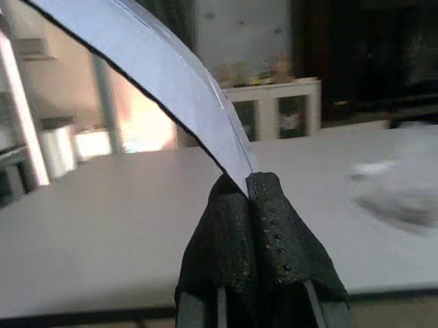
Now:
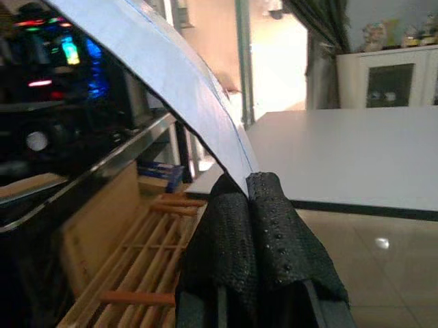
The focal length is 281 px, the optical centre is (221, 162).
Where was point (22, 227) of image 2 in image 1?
out of view
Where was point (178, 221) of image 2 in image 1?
out of view
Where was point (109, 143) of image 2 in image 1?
out of view
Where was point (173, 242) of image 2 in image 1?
out of view
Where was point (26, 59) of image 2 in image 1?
out of view
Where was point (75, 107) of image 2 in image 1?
out of view
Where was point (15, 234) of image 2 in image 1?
out of view
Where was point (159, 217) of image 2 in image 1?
out of view
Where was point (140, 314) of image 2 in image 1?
out of view
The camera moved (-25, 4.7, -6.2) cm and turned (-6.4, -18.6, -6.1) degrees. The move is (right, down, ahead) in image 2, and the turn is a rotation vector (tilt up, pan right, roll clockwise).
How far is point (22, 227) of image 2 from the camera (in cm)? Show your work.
Match in image 1: out of view, so can't triangulate
Depth ≈ 47.7 cm
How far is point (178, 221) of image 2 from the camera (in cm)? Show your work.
Match in image 1: out of view, so can't triangulate
Depth ≈ 82.7 cm
